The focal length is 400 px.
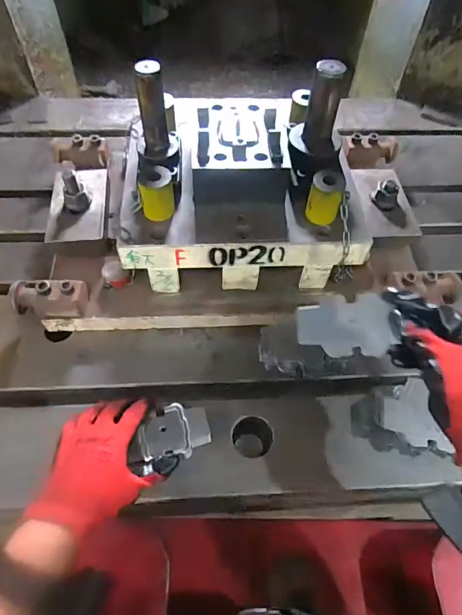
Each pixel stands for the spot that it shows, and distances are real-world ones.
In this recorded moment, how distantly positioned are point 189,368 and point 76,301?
0.179 metres

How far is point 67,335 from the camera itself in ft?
1.908

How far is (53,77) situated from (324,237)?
0.994 m

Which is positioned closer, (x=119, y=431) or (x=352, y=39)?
(x=119, y=431)

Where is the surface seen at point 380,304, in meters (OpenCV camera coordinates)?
(0.149, -0.003, 0.401)

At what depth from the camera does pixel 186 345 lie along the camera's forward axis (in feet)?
1.906

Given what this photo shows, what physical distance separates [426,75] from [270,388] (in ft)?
3.210

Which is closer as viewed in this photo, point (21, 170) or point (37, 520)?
point (37, 520)

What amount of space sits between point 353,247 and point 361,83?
108.5 centimetres

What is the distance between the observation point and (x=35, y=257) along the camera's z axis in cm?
64.0

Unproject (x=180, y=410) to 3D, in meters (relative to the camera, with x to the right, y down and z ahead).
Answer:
(-0.061, 0.125, 0.490)

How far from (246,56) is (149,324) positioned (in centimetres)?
174.2

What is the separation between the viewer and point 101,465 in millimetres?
392

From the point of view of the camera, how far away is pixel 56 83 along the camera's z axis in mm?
1122

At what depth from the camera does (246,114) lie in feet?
1.891

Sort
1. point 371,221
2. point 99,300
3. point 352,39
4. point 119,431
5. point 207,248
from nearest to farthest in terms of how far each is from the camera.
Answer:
point 119,431 → point 207,248 → point 99,300 → point 371,221 → point 352,39

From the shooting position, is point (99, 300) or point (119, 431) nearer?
point (119, 431)

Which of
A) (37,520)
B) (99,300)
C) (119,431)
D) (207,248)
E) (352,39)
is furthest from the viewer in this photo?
(352,39)

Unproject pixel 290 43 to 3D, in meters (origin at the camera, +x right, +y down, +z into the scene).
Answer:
(0.295, -1.313, 2.008)

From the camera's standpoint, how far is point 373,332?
395 mm

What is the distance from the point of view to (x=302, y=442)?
51.2 cm

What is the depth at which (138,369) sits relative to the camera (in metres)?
0.578

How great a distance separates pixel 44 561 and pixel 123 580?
113mm
